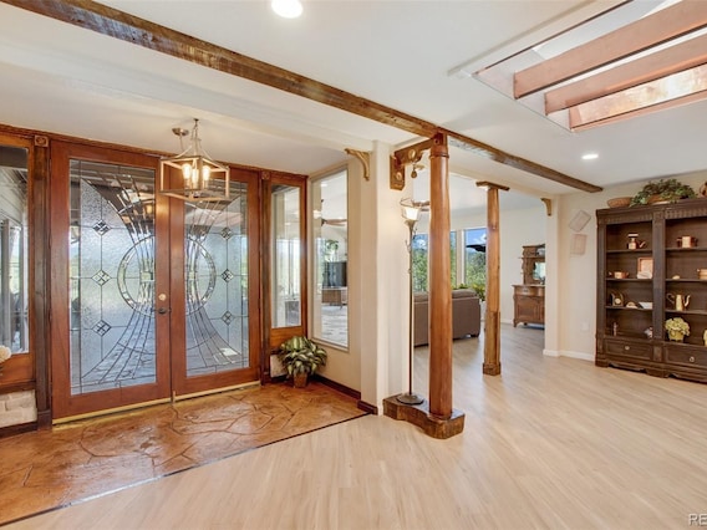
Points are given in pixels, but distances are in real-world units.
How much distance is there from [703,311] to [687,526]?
3.65 metres

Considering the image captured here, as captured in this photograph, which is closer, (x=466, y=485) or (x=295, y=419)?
(x=466, y=485)

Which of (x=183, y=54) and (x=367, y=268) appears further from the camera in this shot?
(x=367, y=268)

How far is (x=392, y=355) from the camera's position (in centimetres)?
358

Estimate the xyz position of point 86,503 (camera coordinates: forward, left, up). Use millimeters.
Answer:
(2254, 1584, -1419)

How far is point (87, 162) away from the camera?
3560 millimetres

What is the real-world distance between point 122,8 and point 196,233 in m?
2.58

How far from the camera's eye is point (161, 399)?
12.6 ft

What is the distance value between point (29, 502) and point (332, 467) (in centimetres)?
182

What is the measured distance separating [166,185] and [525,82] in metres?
3.42

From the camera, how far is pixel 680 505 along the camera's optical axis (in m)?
2.06

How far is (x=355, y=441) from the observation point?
2956mm

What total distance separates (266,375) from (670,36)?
14.9 feet

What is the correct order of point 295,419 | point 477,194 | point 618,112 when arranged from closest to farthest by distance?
1. point 618,112
2. point 295,419
3. point 477,194

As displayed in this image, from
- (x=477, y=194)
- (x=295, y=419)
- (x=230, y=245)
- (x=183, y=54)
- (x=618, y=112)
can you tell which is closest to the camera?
(x=183, y=54)

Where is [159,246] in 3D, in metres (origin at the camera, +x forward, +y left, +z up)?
(3.86, 1.99, 0.19)

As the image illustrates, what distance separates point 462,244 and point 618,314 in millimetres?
4943

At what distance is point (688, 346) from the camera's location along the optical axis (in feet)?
14.1

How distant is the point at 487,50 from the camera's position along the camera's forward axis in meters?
1.98

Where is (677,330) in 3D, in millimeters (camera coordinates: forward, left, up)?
(4456, -4144, -833)

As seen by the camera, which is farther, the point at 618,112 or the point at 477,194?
the point at 477,194

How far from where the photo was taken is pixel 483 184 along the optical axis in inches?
191

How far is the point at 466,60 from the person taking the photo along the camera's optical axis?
2091 millimetres
